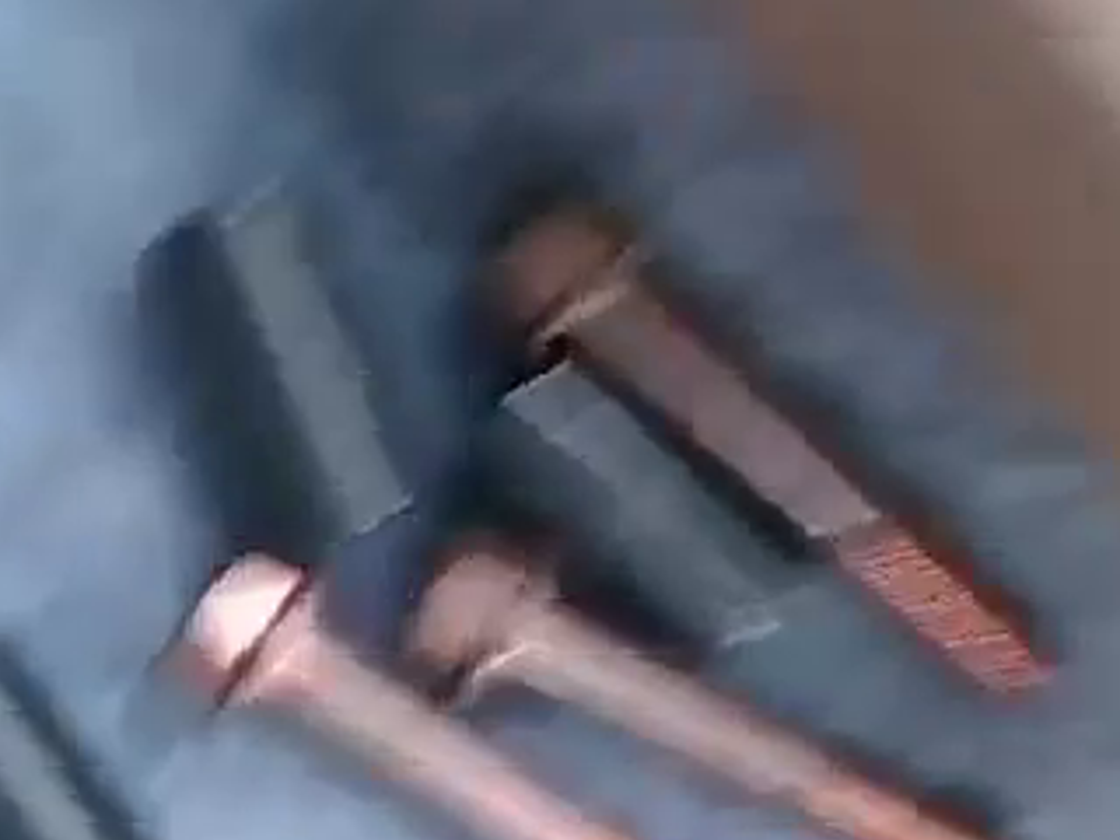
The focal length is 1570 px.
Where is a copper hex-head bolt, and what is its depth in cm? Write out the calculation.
Pixel: (572, 278)
Edge pixels: (519, 232), (984, 688)
Size in pixels = sqrt((984 - 519)^2 + (688 - 232)^2) = 651 px
Actual size ≈ 7.1 cm
Distance = focal length * actual size / size in pixels = 1570 * 7.1 / 651 = 17.1 cm
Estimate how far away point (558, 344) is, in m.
0.167
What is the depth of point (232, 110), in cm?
16.2
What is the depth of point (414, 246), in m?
0.165
